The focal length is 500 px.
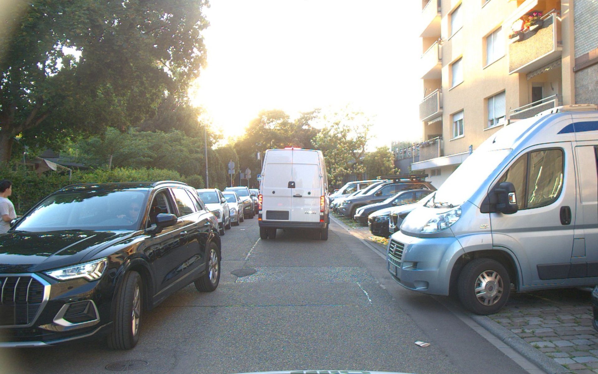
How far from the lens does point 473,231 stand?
621cm

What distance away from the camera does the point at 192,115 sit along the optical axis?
222 ft

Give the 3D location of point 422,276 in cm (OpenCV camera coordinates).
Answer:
(148, 110, 628)

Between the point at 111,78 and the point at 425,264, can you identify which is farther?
the point at 111,78

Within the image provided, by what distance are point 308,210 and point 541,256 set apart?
27.8 feet

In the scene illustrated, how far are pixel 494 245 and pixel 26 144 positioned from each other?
18.0 metres

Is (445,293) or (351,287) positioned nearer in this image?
(445,293)

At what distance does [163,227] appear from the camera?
562cm

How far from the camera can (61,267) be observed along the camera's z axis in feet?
13.9

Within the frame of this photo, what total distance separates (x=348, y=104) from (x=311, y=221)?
5555 centimetres

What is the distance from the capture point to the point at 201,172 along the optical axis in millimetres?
47911

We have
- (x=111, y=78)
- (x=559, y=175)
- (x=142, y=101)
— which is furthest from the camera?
(x=142, y=101)

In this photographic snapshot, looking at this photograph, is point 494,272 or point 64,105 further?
point 64,105

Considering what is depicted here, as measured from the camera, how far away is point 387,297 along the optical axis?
7.17 m

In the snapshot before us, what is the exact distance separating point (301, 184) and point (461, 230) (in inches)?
325

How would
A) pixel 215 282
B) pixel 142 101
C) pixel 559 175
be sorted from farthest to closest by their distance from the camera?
pixel 142 101
pixel 215 282
pixel 559 175

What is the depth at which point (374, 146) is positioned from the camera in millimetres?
69521

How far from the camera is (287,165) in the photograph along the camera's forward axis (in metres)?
14.3

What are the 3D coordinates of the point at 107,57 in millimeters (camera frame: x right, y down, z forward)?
(-5298, -3256, 13566)

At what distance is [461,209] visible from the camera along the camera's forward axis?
6300 mm

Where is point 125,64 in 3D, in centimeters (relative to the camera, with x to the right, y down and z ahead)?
(-546, -350, 1544)

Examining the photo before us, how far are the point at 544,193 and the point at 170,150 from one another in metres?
37.5

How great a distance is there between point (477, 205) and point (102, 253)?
4329 millimetres
